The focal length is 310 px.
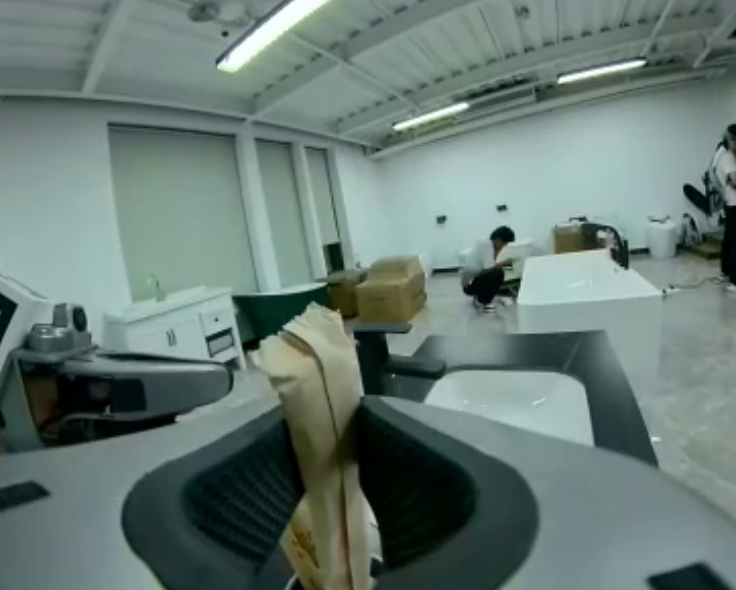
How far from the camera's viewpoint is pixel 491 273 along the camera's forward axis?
3342 mm

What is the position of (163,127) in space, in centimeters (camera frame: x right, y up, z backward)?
(-222.8, 178.9, -259.1)

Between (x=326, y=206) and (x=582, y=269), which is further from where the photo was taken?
(x=326, y=206)

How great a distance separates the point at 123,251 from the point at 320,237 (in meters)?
2.916

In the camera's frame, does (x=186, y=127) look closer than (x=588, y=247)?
Yes

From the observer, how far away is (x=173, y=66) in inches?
83.01

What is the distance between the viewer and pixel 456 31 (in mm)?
2570

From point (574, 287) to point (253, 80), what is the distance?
3.692 metres

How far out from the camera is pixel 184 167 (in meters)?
2.951

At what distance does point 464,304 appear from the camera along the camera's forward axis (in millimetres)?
4051

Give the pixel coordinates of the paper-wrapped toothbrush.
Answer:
(314, 401)

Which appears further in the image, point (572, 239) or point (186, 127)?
point (572, 239)

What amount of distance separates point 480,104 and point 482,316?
3.512m

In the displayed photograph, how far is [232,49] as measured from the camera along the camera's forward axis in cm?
175.6

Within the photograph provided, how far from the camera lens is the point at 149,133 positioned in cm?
253.8

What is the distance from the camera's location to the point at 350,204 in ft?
16.557

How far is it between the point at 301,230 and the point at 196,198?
1805mm

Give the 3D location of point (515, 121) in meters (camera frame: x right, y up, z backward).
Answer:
(2.553, 2.820, -4.436)
